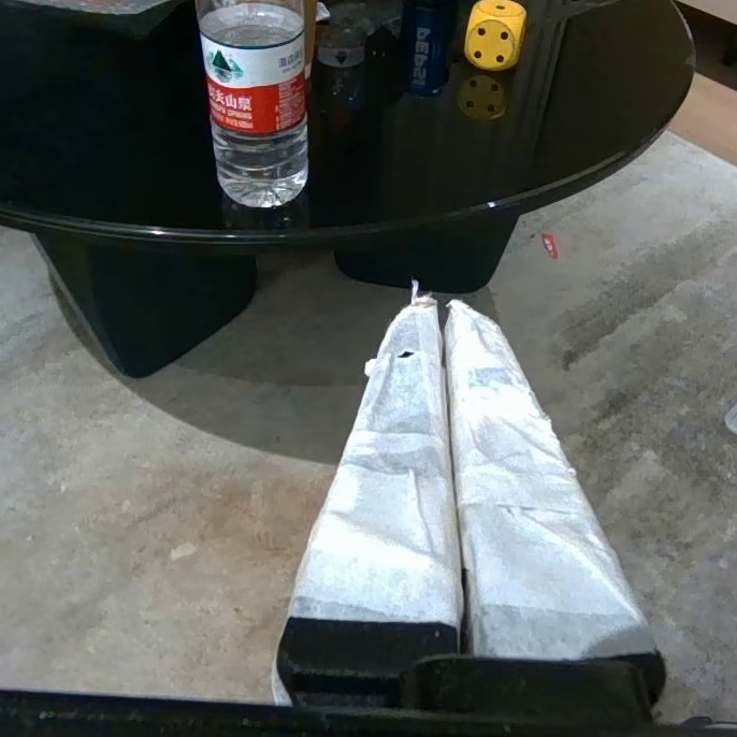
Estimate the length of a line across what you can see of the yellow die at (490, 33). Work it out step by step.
Actual size: about 5.3 cm
Opposite edges: (466, 28), (523, 40)
Size in pixels = sqrt((523 - 466)^2 + (40 - 28)^2) = 58 px
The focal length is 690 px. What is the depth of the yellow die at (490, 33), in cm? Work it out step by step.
Depth = focal length * actual size / size in pixels = 690 * 5.3 / 58 = 63.1 cm
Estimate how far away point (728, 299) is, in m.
1.105
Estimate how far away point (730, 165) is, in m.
1.380
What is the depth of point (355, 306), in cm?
104.6
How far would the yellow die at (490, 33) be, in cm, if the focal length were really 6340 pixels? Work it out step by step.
Depth = focal length * actual size / size in pixels = 6340 * 5.3 / 58 = 579.3 cm
